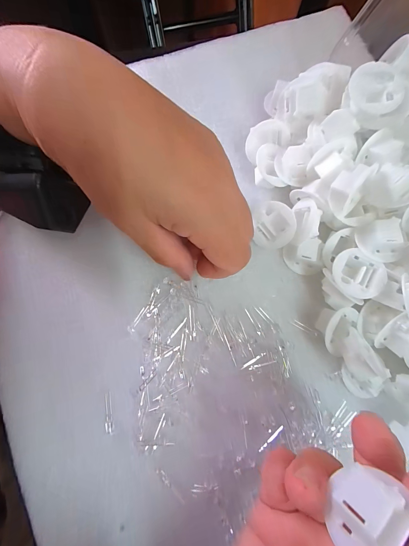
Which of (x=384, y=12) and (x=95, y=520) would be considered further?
(x=384, y=12)

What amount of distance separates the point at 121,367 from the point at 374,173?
0.662 ft

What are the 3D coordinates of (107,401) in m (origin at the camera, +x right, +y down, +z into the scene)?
(-0.064, 0.084, 0.166)

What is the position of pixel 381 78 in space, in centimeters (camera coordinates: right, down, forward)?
(10.9, -11.9, 15.6)

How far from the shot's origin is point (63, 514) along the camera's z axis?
157 mm

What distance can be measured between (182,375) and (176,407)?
2.0cm

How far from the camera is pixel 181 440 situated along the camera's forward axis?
16.5cm

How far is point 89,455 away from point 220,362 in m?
0.102

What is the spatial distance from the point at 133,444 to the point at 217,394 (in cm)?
6.1

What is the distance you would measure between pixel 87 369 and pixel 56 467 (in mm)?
61

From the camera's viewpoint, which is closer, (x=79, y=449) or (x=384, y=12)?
(x=79, y=449)

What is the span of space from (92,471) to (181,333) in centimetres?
10.2

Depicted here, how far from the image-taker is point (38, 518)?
0.155m

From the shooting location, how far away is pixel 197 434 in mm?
167

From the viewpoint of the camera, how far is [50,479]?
16.0 cm

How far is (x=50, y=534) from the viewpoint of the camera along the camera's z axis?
153mm

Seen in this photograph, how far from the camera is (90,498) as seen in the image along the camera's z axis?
0.528ft

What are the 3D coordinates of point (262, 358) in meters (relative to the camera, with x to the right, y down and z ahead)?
(0.040, 0.059, 0.174)

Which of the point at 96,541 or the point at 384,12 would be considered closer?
the point at 96,541

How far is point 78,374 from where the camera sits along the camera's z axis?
17.0cm

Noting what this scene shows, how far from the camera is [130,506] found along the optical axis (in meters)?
0.161
